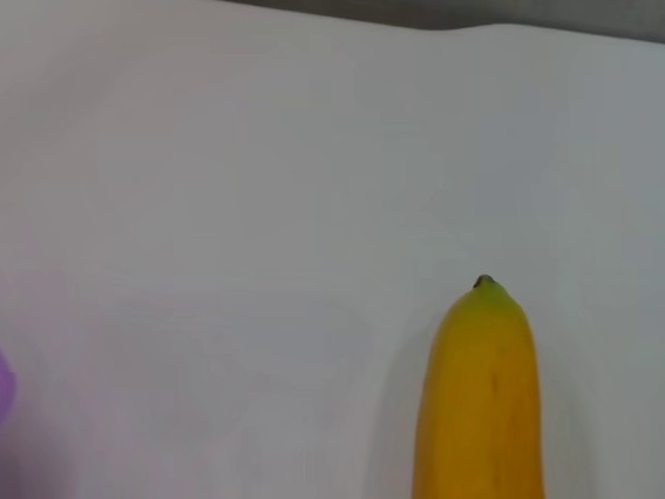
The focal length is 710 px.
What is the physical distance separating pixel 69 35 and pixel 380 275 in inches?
11.23

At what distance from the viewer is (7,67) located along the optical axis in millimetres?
430

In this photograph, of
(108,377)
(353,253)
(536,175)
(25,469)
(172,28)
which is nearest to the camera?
(25,469)

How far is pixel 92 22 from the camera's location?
0.470 meters

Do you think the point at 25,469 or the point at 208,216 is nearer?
the point at 25,469

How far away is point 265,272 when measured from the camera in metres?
0.307

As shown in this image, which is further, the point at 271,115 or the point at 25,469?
the point at 271,115

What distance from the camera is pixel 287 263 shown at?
31.1 centimetres

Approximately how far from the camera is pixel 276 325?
0.285m

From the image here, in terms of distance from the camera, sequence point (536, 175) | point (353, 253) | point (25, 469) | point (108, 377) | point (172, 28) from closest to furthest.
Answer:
point (25, 469)
point (108, 377)
point (353, 253)
point (536, 175)
point (172, 28)

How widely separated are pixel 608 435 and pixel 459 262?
94 mm

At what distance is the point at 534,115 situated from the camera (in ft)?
1.281

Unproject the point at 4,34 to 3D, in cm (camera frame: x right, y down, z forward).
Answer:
(-21.2, -13.9, 46.1)

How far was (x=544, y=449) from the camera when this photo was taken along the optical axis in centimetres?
24.7

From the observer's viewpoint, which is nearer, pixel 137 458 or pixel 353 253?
pixel 137 458

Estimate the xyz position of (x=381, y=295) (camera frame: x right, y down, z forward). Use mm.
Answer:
(21, 19, 297)

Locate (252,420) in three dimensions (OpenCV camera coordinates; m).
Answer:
(-0.028, 0.061, 0.254)

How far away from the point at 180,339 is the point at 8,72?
0.243m

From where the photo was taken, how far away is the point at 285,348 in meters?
0.277

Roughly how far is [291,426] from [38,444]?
0.285 ft

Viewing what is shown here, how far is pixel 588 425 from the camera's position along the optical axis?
25.4 cm

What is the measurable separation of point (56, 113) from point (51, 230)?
3.89 inches

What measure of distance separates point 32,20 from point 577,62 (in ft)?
1.151
